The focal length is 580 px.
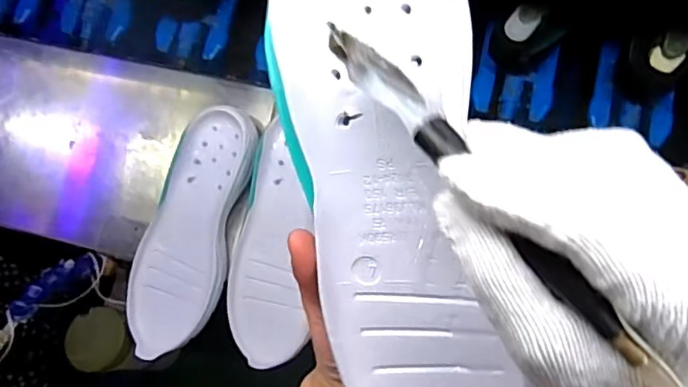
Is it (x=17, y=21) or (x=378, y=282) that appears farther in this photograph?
(x=17, y=21)

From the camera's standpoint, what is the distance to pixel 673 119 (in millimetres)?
639

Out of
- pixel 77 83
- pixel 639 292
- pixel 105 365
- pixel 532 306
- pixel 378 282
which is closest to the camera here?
pixel 639 292

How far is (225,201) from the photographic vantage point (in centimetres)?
64.5

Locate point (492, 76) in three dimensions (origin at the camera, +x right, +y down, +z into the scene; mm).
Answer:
(179, -139, 676)

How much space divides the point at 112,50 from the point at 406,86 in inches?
25.18

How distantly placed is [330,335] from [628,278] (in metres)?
0.169

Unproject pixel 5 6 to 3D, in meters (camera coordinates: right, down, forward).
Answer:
(-0.444, -0.248, 0.805)

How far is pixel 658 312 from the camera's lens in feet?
0.549

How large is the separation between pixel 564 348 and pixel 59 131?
68.1 cm

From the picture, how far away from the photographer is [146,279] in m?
0.649

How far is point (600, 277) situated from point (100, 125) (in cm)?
66.1

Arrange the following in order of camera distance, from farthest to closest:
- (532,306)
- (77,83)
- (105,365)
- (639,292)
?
(77,83) → (105,365) → (532,306) → (639,292)

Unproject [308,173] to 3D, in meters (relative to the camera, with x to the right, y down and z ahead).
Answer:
(-0.016, -0.009, 0.282)

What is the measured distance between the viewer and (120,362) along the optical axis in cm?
66.8

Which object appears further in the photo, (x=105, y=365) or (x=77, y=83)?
(x=77, y=83)

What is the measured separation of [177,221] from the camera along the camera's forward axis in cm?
65.6

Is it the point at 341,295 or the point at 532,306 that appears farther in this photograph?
the point at 341,295

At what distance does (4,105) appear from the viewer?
770 mm

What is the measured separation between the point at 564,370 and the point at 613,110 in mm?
538

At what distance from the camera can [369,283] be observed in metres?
0.299

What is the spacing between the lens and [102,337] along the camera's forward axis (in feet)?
2.205

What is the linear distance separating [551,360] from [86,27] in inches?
29.97
